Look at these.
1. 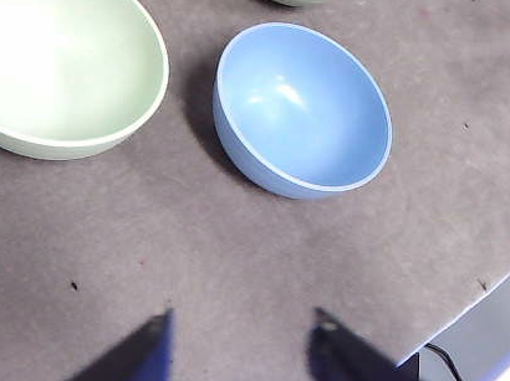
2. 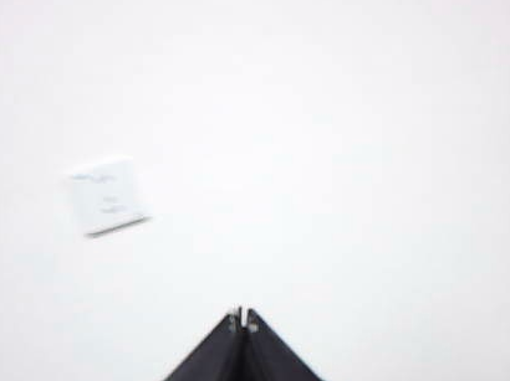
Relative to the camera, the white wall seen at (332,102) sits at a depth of 864 mm.
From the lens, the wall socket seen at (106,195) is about 777 mm away.
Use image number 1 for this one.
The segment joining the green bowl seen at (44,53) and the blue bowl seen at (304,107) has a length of 196 mm.
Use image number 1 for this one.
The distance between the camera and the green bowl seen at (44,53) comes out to 384 mm.
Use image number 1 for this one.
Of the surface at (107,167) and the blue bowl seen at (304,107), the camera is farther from the blue bowl seen at (304,107).
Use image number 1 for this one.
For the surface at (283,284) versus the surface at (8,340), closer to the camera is the surface at (8,340).
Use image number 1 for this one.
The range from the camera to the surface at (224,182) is 407 mm.
